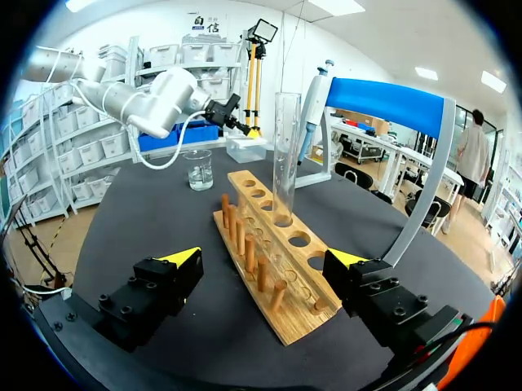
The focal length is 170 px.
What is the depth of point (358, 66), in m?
2.742
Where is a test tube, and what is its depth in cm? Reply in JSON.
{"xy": [287, 102], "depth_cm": 11.9}
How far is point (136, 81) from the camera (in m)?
1.069
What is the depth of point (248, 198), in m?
0.214
